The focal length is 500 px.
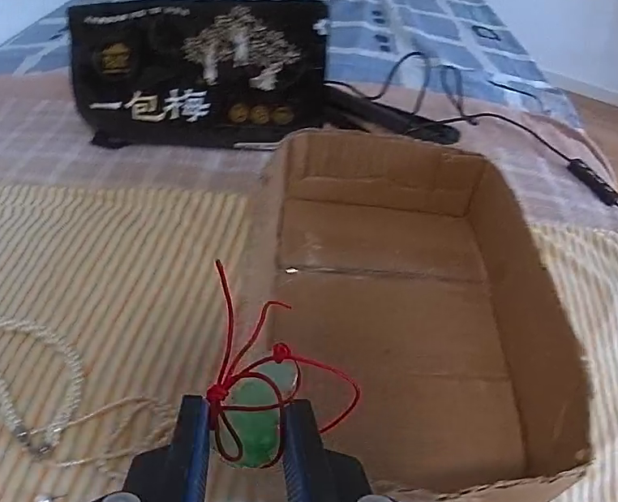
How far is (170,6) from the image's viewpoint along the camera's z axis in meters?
0.378

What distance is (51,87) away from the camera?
0.558 meters

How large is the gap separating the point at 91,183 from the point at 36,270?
0.110m

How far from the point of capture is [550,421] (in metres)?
0.241

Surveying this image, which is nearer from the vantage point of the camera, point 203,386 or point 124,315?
point 203,386

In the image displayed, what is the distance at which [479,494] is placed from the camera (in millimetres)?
183

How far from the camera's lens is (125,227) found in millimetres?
367

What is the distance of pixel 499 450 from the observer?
251mm

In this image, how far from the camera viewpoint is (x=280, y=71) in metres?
0.413

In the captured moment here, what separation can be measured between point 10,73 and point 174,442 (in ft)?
2.494

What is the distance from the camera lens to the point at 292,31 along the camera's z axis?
1.291ft

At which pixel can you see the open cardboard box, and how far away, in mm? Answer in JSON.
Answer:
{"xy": [548, 301], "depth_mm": 272}

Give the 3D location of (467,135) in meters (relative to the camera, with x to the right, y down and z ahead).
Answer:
(0.178, -0.128, 0.525)

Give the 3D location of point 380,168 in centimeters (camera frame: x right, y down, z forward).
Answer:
(5.7, -6.5, 38.7)

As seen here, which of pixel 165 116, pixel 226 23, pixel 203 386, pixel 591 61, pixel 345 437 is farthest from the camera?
pixel 591 61

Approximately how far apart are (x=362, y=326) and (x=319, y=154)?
0.141 metres

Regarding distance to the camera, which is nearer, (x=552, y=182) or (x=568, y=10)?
(x=552, y=182)

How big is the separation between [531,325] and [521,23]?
159.0 centimetres

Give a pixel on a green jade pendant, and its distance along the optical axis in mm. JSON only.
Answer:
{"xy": [256, 422], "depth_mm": 117}
